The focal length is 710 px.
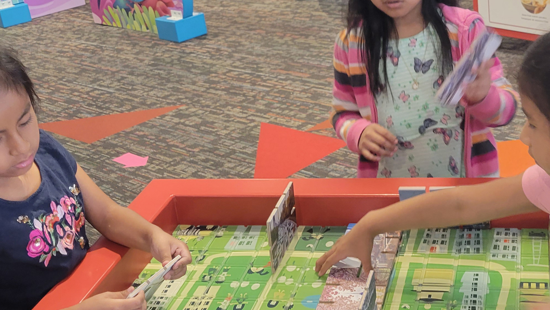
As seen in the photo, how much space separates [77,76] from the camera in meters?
3.74

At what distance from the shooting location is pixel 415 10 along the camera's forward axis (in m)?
1.37

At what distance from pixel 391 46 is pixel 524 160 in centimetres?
102

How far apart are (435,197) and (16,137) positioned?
612 millimetres

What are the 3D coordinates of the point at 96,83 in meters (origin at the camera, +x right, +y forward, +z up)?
(-0.88, 3.59, 0.35)

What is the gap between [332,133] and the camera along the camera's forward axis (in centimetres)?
263

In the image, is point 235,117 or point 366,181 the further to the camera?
point 235,117

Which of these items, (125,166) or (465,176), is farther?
(125,166)

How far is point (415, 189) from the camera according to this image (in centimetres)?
115

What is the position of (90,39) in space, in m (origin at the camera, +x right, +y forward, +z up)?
(-1.11, 4.41, 0.70)

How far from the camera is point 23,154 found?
105 cm

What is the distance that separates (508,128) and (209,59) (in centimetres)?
177

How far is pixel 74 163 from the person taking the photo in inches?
50.1

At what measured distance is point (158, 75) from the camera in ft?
11.7

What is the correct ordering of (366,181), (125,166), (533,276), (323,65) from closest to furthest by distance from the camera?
(533,276), (366,181), (125,166), (323,65)

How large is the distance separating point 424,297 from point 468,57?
1.27ft

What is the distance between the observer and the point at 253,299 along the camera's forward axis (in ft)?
3.48

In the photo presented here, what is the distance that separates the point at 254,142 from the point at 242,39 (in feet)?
4.54

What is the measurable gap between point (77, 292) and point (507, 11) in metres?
2.47

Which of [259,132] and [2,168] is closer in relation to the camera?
[2,168]

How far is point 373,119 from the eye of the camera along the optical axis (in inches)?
55.8

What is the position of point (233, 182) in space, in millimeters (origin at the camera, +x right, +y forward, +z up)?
(-75, 1296, -50)

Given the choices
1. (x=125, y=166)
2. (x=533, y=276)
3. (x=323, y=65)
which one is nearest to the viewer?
(x=533, y=276)
